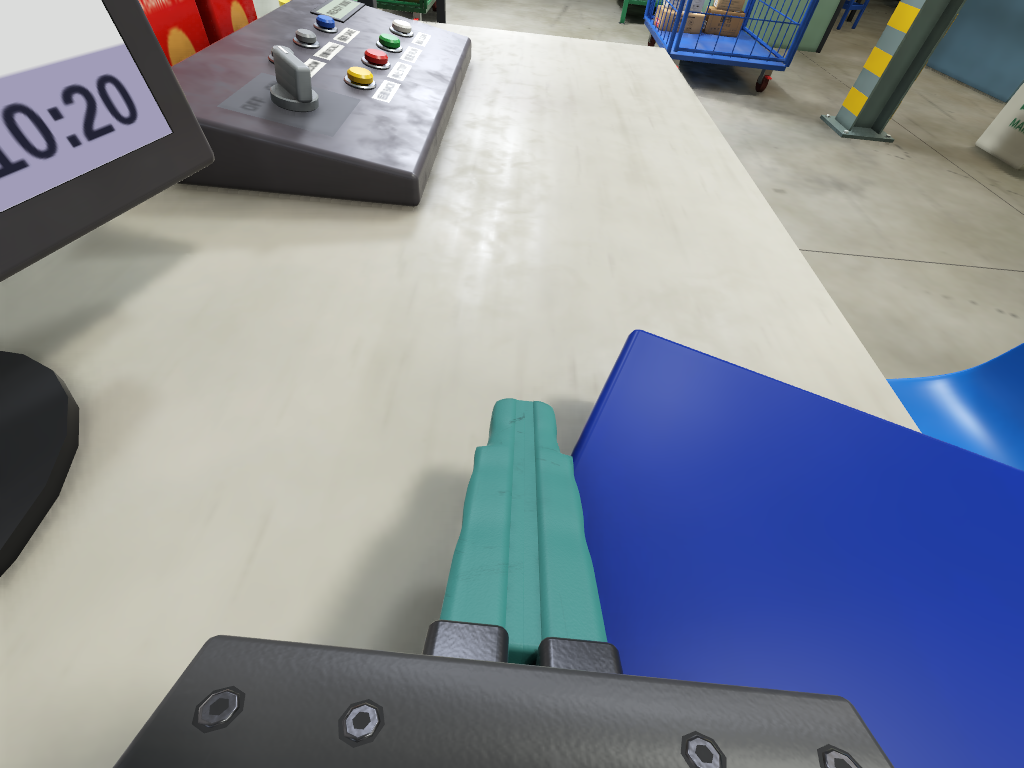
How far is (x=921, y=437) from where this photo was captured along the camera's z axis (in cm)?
16.8

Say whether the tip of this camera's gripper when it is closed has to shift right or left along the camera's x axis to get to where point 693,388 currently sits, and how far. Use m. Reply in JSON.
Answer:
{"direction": "right", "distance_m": 0.065}

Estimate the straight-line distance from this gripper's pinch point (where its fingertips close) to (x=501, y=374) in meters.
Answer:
0.081

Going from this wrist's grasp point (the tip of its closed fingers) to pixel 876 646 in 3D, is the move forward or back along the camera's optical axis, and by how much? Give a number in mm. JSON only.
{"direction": "back", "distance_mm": 49}

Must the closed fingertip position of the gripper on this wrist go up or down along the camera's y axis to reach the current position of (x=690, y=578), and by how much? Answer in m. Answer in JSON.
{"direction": "down", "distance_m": 0.040}

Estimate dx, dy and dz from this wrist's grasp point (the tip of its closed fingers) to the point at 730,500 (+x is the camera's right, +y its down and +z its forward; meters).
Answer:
(0.065, 0.023, -0.024)

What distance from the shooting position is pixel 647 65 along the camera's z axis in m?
0.670

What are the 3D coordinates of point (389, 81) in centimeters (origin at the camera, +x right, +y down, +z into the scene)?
(-11.5, -28.4, 43.0)

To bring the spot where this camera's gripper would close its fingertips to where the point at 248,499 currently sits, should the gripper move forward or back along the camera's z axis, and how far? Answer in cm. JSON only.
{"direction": "forward", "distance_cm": 2.1}

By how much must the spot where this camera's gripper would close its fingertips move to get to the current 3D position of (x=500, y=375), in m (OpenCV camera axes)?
(-0.010, -0.018, 0.077)

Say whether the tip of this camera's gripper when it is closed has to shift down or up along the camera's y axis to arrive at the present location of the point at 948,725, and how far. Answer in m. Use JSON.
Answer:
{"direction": "down", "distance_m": 0.068}

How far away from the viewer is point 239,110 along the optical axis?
1.078ft

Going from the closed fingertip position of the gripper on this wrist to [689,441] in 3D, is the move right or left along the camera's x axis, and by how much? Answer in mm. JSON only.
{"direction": "right", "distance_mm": 57}

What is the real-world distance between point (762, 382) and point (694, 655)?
10.8 centimetres

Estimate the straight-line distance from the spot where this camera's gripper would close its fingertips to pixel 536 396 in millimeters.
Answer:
71

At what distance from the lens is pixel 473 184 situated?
38.4 centimetres

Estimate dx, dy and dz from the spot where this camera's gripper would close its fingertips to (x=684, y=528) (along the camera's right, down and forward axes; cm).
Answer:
(4.8, 3.0, -3.1)

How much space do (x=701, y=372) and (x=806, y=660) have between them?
99 millimetres

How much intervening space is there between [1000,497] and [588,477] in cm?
13.9

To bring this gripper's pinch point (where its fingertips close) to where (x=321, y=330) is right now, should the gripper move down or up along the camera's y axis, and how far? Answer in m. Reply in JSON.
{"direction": "up", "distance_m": 0.043}
